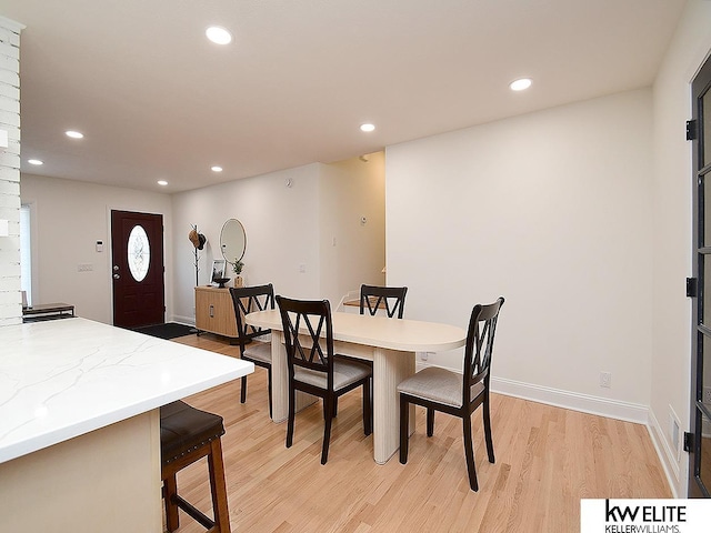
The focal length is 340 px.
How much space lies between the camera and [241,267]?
520 centimetres

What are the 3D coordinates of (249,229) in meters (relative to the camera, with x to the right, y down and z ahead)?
(-1.62, -0.57, 5.21)

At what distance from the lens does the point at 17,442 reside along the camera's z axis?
69 centimetres

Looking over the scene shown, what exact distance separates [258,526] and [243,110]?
2.81 meters

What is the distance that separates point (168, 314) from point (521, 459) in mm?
6409

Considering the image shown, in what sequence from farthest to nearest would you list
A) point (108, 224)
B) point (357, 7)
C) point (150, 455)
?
point (108, 224)
point (357, 7)
point (150, 455)

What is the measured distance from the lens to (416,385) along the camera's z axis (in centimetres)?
204

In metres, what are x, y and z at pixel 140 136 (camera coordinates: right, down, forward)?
(-2.13, -1.29, 3.38)

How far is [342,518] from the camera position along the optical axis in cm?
165

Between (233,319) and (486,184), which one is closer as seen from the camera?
(486,184)

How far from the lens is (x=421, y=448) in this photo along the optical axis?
226cm

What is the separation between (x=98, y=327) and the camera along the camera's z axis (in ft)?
6.04

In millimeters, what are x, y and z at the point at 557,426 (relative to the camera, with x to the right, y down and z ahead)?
(1478, 1176, 2502)

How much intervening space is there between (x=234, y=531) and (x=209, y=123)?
3028mm

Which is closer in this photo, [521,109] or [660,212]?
[660,212]

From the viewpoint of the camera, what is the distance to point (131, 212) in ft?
19.8

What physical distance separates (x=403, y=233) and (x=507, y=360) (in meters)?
1.58

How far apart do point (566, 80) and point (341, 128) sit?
179cm

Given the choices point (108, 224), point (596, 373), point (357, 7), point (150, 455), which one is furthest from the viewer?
point (108, 224)

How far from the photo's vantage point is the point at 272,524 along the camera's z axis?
1618mm

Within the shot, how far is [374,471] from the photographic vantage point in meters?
2.01

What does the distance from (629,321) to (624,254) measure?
0.50 meters

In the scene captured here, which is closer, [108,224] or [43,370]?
[43,370]
